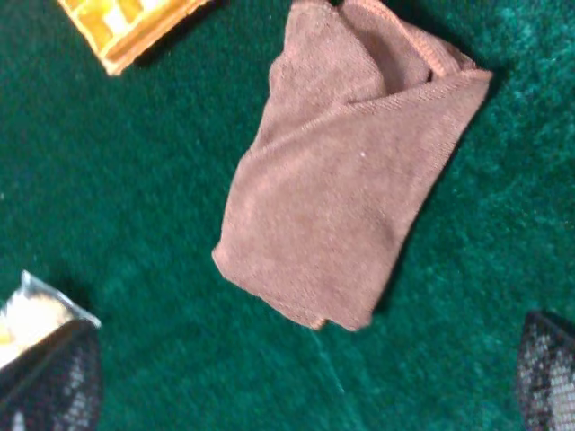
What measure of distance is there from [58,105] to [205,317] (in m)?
0.162

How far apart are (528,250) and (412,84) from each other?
11.4 cm

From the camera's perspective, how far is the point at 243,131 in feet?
1.059

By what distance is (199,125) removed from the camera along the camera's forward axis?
1.075ft

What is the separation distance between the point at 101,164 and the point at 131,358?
0.439ft

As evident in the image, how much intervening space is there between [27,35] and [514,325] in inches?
13.26

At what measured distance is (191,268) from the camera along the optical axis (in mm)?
351

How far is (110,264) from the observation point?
36.3 cm

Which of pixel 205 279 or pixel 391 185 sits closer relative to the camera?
pixel 391 185

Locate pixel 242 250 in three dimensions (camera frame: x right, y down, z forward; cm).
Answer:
(-2.6, 1.9, 30.5)

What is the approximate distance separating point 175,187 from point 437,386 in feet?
0.660

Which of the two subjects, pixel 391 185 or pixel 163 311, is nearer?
pixel 391 185

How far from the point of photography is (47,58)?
339 millimetres

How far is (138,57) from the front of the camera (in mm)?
326

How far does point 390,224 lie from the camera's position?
0.986ft

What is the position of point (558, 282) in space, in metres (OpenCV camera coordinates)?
(0.148, 0.036, 0.304)

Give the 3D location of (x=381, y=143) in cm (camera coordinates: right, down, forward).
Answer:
(4.6, -3.7, 27.6)

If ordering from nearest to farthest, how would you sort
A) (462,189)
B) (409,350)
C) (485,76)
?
(485,76) → (462,189) → (409,350)

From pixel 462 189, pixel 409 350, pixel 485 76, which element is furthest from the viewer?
pixel 409 350

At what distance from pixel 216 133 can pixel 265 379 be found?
0.162 m

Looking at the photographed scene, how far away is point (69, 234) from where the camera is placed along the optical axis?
36.4cm

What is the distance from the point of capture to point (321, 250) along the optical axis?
0.297m
